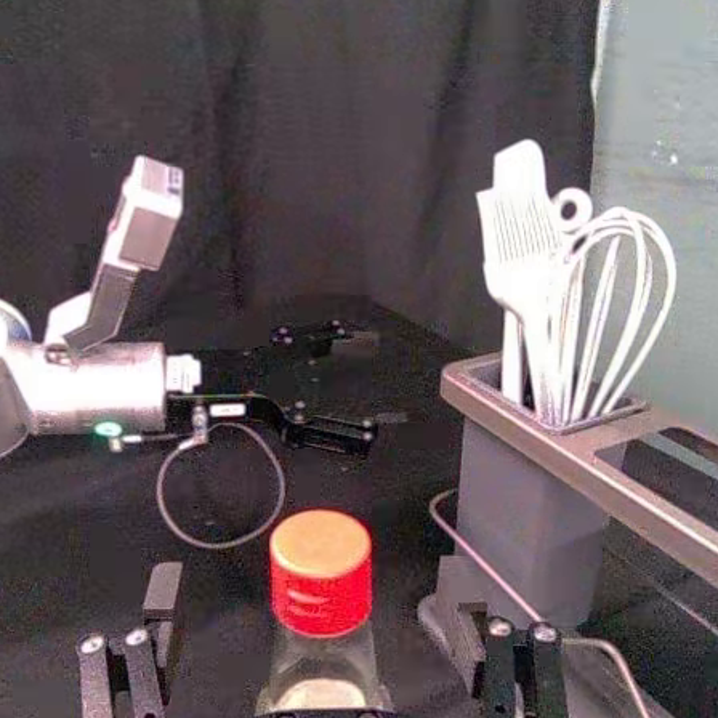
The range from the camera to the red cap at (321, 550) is 18 cm.
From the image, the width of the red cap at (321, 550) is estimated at 3 cm.
